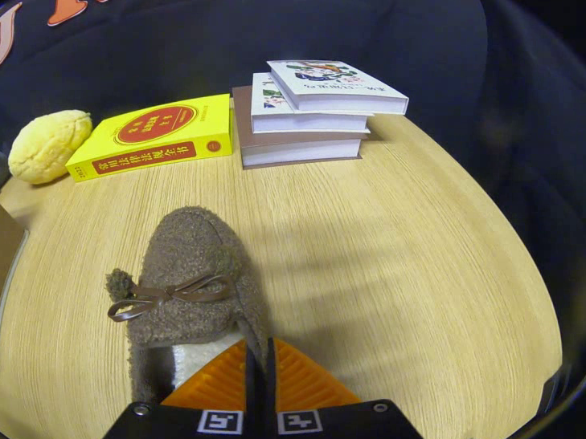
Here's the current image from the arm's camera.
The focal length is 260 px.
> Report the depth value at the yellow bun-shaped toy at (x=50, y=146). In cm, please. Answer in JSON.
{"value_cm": 25.7}
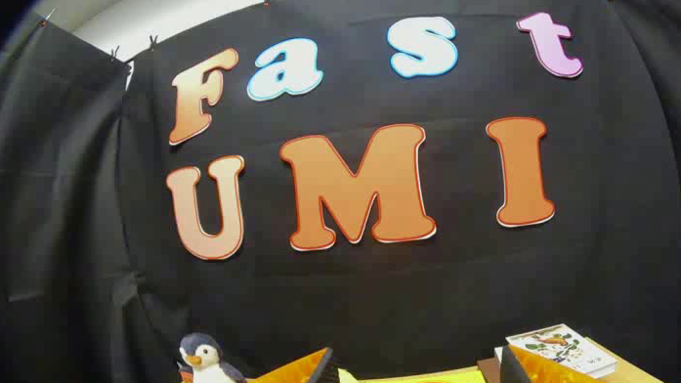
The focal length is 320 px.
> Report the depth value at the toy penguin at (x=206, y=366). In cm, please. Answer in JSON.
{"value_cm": 55.5}
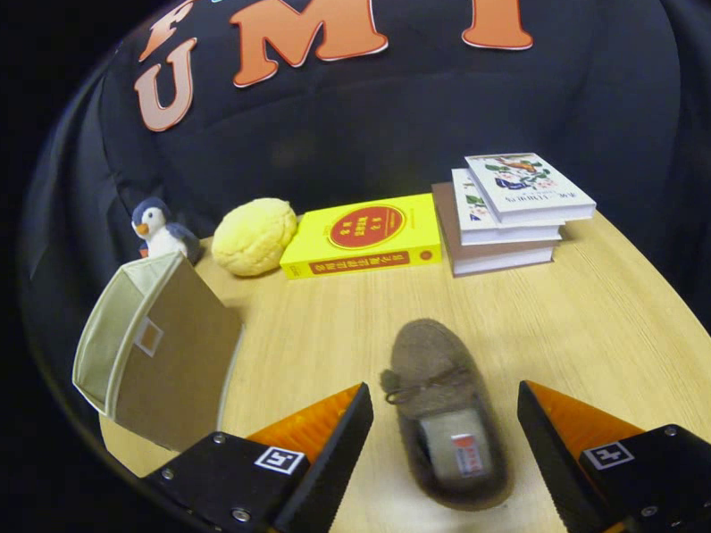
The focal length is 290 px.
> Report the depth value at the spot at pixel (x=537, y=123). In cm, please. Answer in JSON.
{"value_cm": 49.1}
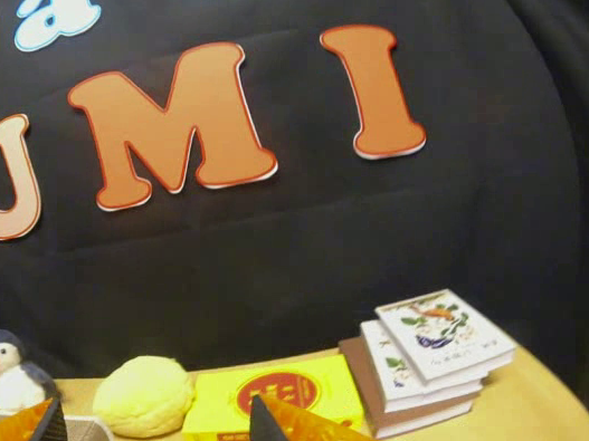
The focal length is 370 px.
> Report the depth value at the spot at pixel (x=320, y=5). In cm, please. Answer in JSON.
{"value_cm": 64.8}
